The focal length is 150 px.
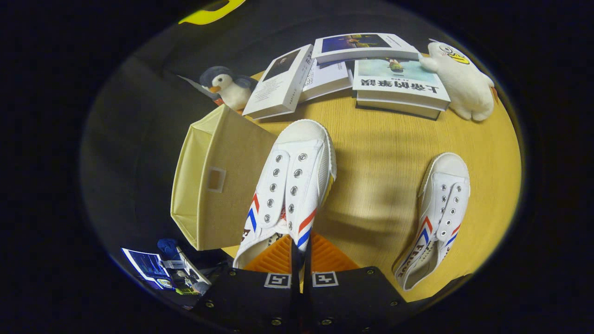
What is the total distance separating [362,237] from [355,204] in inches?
2.71

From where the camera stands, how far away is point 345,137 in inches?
10.88

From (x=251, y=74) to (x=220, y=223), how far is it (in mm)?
813

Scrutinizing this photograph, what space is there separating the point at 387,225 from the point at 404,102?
236mm

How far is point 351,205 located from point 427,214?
13.1 centimetres

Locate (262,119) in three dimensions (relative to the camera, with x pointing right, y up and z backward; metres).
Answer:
(-0.116, 0.180, -0.410)

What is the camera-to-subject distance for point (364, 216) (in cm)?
23.3

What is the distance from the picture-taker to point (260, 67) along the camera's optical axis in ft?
1.815

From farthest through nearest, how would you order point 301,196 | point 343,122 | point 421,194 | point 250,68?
point 250,68
point 343,122
point 421,194
point 301,196

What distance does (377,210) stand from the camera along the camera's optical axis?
0.223 metres

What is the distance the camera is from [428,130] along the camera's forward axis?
19.3 centimetres

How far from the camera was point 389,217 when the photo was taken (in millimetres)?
210

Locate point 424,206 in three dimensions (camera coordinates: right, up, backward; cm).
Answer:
(17.1, -5.3, -15.7)

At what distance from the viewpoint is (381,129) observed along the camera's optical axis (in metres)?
0.242

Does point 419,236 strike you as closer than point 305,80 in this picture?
Yes

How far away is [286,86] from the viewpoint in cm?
26.3

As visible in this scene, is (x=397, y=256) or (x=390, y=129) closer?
(x=397, y=256)

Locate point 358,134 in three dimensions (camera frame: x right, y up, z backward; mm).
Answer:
(106, 82, -263)

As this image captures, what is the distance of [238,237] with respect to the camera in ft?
0.817

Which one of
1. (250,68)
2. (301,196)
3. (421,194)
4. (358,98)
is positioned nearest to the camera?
(301,196)

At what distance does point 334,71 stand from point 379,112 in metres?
0.134

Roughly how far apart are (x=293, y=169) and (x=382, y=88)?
0.205 meters

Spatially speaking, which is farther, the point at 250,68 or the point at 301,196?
the point at 250,68
